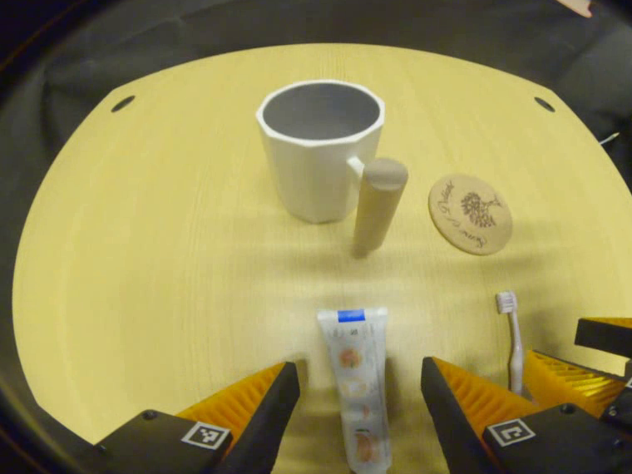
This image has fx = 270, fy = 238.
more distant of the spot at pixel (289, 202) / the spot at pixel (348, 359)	the spot at pixel (289, 202)
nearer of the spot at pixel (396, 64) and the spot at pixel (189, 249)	the spot at pixel (189, 249)
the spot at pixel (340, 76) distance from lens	14 in
